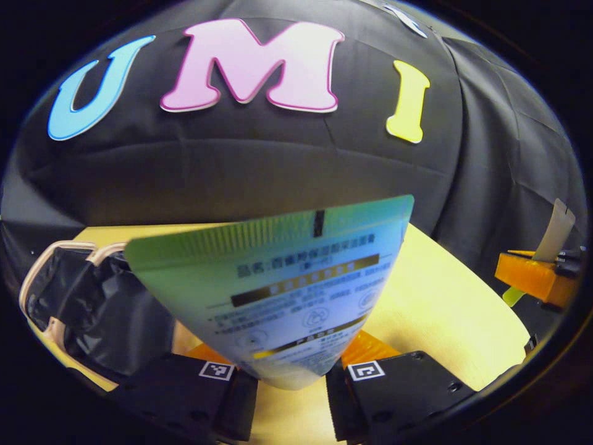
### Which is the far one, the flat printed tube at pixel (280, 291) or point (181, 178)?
Point (181, 178)

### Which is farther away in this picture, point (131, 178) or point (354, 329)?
Point (131, 178)

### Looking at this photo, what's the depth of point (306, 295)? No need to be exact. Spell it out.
Forty-seven millimetres

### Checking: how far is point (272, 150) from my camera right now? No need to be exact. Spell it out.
Three hundred seventy-five millimetres

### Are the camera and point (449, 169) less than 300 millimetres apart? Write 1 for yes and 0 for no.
0

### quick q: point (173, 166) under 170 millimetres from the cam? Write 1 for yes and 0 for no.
0

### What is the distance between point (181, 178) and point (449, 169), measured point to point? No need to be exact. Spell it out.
Eight hundred twenty-one millimetres

